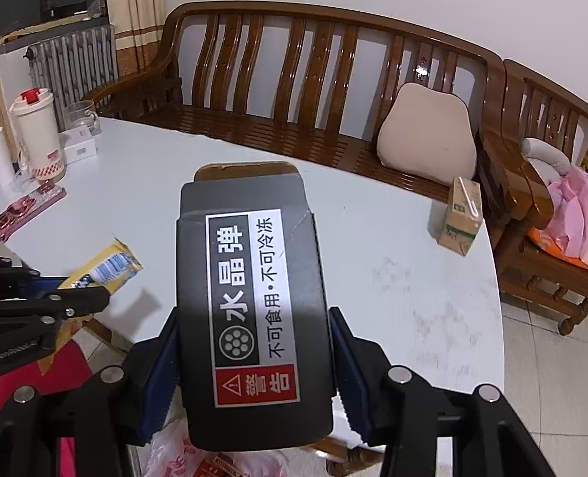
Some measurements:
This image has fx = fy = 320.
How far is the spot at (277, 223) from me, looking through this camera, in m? around 0.113 m
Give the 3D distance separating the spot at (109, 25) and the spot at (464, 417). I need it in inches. around 67.5 in
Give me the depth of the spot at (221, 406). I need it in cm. around 8.8 cm
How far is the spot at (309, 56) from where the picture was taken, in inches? around 51.6 in
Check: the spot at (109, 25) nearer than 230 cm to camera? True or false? true
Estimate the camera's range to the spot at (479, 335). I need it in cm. around 35.7 cm
